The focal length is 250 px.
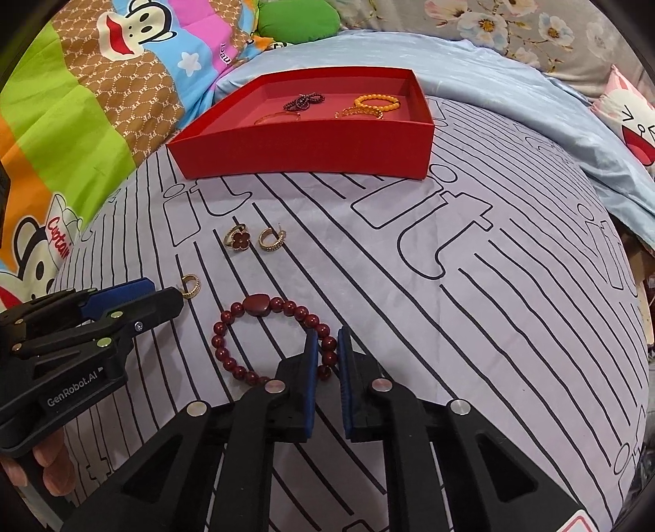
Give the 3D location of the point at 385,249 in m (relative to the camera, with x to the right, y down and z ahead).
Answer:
(0.035, -0.016, 0.152)

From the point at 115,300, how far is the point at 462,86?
492mm

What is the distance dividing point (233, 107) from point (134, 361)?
316 mm

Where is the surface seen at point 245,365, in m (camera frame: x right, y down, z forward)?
(-0.044, 0.048, 0.124)

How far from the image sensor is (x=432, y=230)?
0.156 m

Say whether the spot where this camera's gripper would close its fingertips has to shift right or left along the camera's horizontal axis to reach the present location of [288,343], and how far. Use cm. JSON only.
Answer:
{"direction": "left", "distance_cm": 2.2}

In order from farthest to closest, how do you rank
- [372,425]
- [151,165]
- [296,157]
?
[151,165] > [296,157] > [372,425]

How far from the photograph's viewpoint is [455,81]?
0.282 metres

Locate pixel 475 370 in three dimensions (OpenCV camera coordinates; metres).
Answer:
(0.075, 0.048, 0.107)

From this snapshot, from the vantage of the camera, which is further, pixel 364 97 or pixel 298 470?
pixel 364 97

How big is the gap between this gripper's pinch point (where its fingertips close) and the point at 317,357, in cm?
3.0

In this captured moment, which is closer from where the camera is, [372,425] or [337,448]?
[372,425]

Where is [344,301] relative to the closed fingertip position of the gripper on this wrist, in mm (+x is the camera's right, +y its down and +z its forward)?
(7, -22, 8)

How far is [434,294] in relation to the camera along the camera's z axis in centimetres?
13.3

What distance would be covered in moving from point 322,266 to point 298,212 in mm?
50

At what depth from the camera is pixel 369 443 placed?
0.318ft

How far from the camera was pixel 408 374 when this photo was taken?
113mm

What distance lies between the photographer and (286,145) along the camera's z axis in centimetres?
17.8

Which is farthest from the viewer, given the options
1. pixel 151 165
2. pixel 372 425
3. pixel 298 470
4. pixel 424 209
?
pixel 151 165

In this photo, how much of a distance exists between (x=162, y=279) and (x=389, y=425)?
176mm

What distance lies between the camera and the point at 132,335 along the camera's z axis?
95mm

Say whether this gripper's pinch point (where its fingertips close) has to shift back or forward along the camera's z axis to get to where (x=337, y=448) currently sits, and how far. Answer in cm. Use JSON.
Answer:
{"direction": "back", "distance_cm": 3.2}

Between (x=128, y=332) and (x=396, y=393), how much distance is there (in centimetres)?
12.0

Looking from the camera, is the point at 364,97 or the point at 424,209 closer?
the point at 424,209

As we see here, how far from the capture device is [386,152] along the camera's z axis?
168 mm

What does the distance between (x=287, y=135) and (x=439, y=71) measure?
15.04 inches

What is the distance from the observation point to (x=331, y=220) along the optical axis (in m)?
0.169
